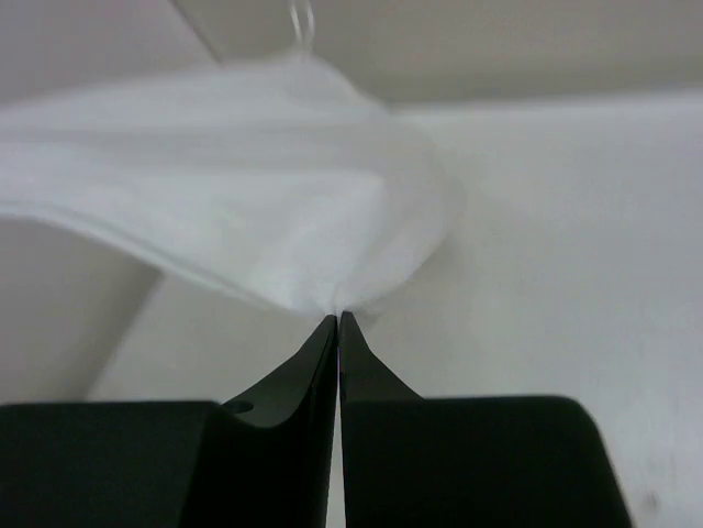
I want to know how far pixel column 473, row 256 is from the camera. Use centimeters. Roughly is fine. 52 centimeters.
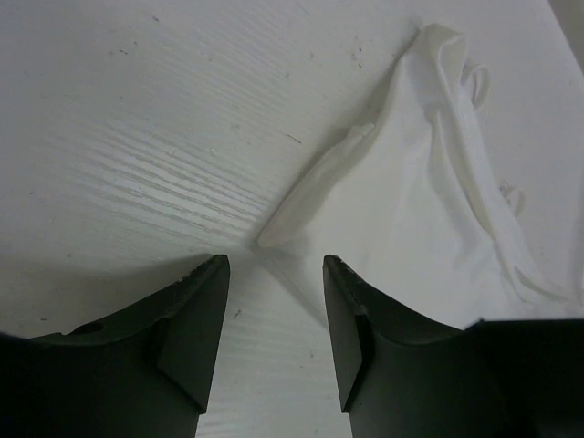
I want to know how far pixel column 162, row 85 is from the camera. Use centimeters. Roughly is fine. 13 centimeters.
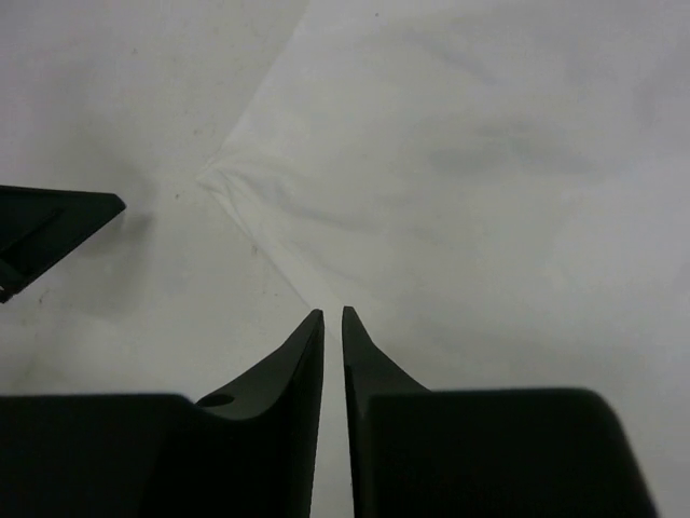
I want to know how far pixel column 594, row 166 is from the camera. Use centimeters. Roughly is fine. 19 centimeters.
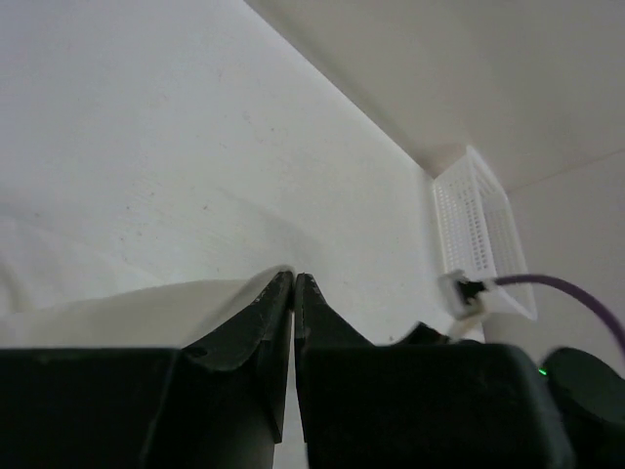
I want to know how far pixel column 111, row 114 is from the camera. Use centimeters. Roughly is fine. 34 centimeters.
